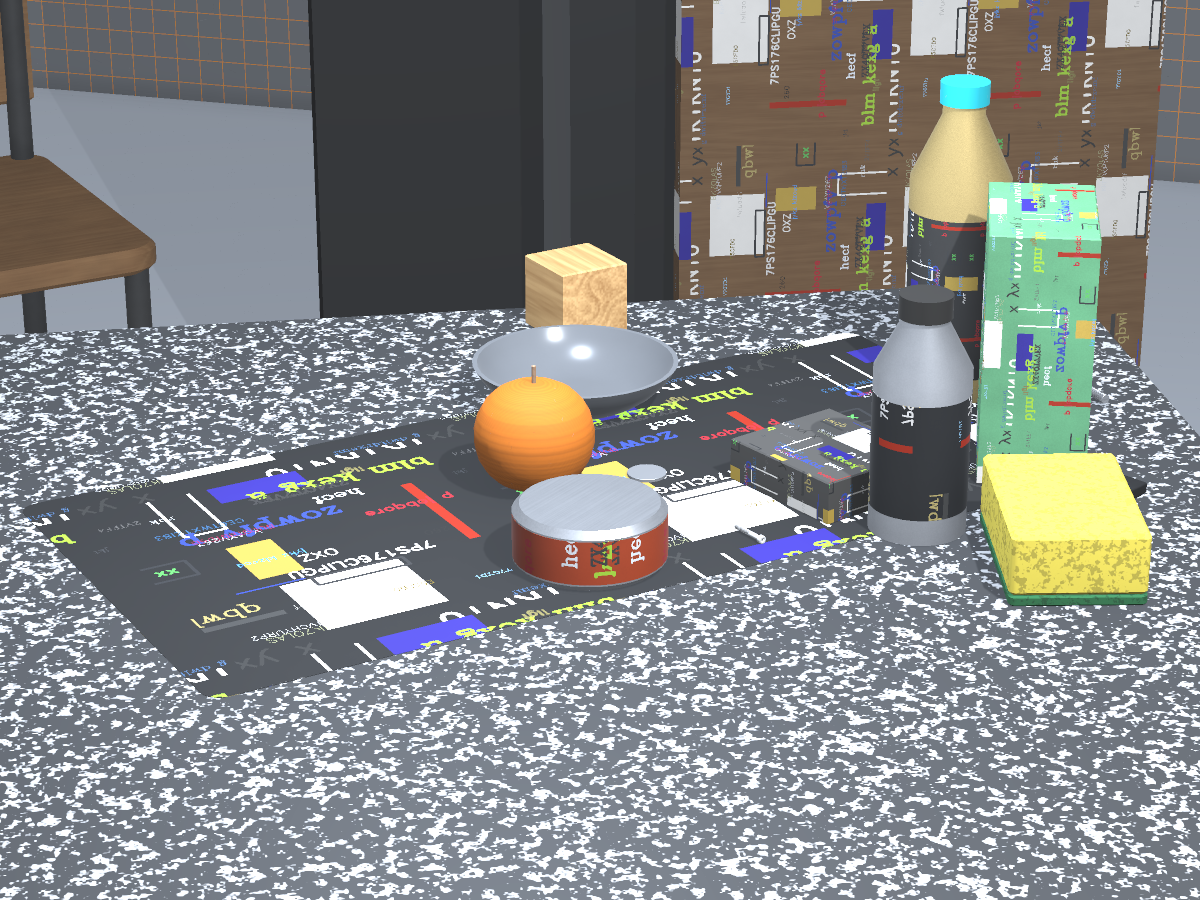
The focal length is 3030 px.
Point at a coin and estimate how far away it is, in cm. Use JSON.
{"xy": [646, 473], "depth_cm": 175.5}
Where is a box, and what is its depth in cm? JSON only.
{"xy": [808, 464], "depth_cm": 170.7}
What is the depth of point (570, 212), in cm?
326.4
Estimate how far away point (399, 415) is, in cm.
184.4
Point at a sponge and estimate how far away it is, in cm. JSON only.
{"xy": [1064, 530], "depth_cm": 158.8}
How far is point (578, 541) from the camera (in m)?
1.599
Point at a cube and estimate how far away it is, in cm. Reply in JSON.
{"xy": [575, 288], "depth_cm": 194.4}
